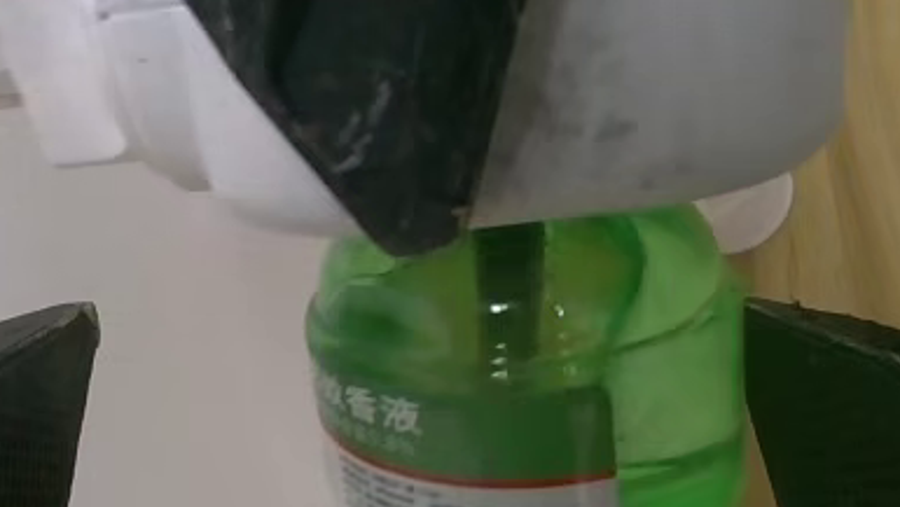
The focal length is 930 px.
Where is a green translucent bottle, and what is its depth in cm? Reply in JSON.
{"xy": [529, 384], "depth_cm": 8.2}
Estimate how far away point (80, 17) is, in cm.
7.0
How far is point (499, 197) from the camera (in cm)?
7.3
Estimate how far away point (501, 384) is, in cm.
8.2
